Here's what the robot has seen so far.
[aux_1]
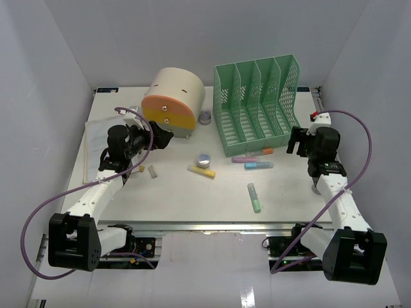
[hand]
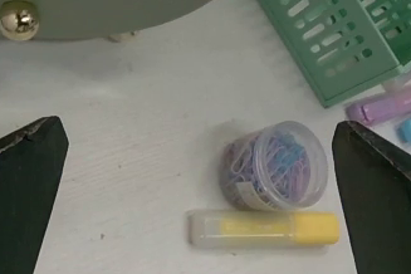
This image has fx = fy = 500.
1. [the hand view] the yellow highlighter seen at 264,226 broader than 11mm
yes
